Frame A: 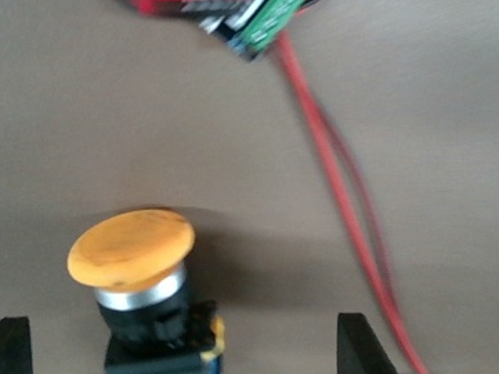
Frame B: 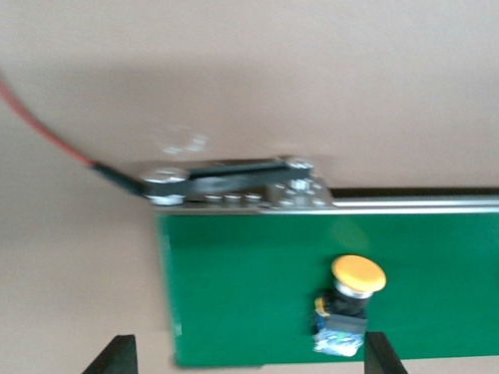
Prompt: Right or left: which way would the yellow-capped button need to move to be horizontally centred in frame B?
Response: Left.

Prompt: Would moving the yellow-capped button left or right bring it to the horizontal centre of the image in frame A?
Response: Right.

